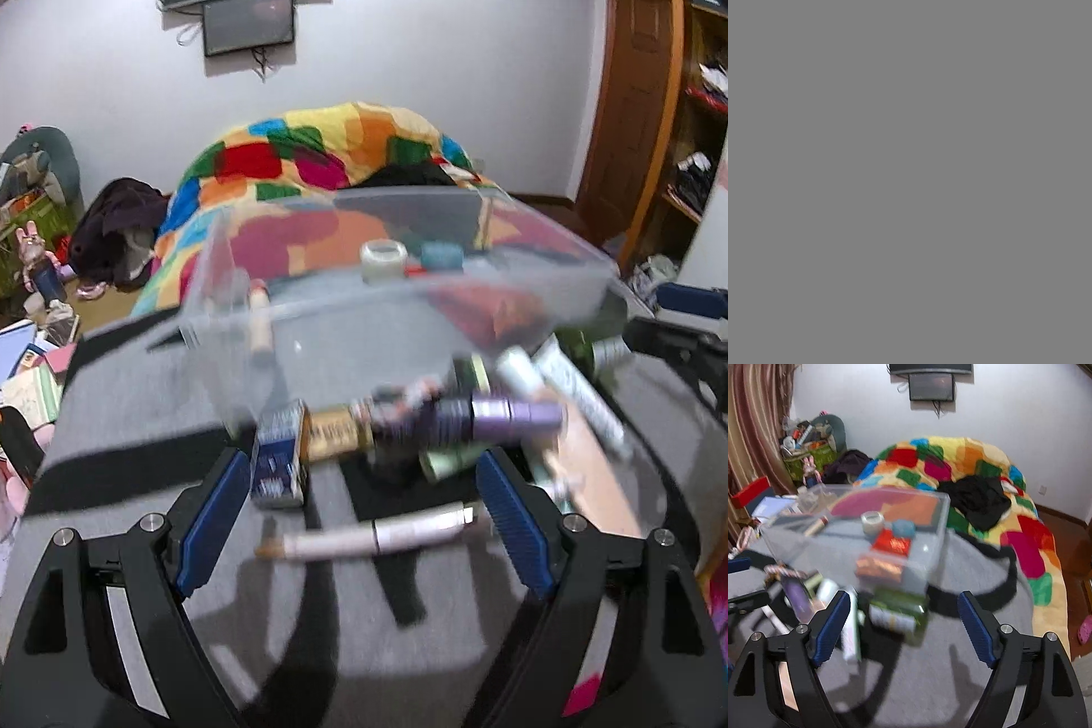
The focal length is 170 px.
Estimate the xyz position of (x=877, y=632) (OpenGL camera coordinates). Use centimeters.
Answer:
(-3.2, -9.0, -16.1)

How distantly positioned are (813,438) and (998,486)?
1.790 meters

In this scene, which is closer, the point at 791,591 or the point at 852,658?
the point at 852,658

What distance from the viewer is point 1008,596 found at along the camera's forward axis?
0.637ft

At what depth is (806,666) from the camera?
0.045 metres

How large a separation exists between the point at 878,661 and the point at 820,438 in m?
1.997

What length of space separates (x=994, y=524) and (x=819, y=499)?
0.510 meters

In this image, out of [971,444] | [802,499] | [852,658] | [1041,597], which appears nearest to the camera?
[852,658]

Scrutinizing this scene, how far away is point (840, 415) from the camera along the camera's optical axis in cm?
137.8

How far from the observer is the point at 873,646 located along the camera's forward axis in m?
0.149

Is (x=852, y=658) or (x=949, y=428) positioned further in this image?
(x=949, y=428)

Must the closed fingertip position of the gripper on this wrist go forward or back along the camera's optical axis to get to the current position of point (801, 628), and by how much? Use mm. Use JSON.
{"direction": "back", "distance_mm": 64}

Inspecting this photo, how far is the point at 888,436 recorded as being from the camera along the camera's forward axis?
59.20 inches

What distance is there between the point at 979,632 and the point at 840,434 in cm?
197.6

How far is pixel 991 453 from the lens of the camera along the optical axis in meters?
0.716

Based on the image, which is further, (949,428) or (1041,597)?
(949,428)

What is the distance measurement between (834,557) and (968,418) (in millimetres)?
1677

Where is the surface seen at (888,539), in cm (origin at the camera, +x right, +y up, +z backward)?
(-3.3, 1.1, -27.6)

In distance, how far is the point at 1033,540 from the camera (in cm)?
45.7

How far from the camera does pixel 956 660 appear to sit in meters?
0.140

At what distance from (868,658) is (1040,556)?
516mm

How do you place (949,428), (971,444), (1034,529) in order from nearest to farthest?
1. (1034,529)
2. (971,444)
3. (949,428)

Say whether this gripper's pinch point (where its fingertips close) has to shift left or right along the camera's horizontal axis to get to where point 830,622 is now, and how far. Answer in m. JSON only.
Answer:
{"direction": "left", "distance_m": 0.035}

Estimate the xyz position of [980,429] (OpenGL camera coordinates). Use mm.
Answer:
(666, 1075, -1239)

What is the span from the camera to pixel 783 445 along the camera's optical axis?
1320mm

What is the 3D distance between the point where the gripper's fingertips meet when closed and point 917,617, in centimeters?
2.5

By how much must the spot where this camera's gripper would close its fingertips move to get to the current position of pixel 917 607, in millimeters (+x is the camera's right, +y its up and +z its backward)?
(12, -13, -14)
